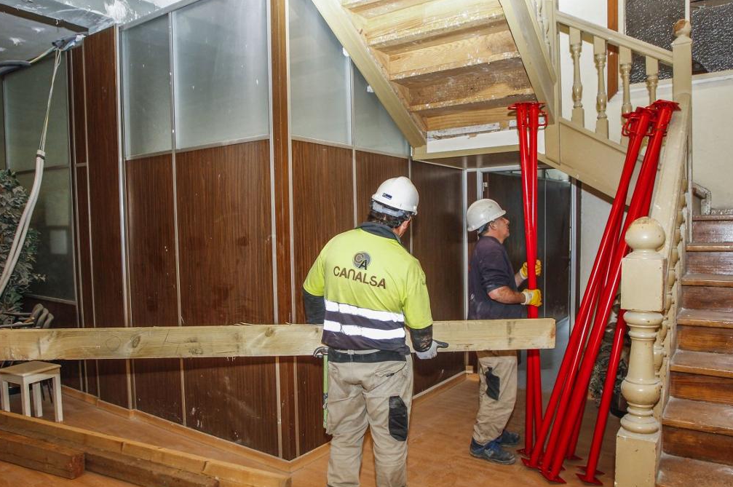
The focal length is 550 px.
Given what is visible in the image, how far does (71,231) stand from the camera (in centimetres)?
455

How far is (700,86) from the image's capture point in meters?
4.37

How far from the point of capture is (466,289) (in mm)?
5005

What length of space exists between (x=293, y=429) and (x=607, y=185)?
2417 millimetres

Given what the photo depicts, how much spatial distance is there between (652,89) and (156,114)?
3.18 metres

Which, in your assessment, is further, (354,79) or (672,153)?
(354,79)

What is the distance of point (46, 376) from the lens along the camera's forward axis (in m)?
3.93

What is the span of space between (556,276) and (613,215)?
2584 millimetres

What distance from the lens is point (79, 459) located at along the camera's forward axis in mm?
2991

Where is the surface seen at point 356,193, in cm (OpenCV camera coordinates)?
(-7, -33, 359)

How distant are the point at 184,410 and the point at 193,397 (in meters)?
0.14

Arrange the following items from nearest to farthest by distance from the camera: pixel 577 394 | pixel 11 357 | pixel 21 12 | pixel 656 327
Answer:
pixel 656 327, pixel 11 357, pixel 577 394, pixel 21 12

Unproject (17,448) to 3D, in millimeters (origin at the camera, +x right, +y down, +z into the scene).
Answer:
(-2053, 1208, 3120)

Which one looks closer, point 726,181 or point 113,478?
point 113,478

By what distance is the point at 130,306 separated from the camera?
401 centimetres

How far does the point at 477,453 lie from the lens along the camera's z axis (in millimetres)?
3222

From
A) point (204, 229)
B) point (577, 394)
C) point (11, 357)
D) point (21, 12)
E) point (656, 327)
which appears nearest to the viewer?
point (656, 327)

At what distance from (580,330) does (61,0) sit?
3883 mm

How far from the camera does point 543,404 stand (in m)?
4.36

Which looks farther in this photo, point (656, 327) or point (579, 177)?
point (579, 177)

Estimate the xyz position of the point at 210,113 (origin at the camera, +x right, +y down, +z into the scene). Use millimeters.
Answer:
(-975, -813, 3414)

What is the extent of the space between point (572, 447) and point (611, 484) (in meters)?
0.29

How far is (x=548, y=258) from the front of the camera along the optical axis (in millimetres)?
5362
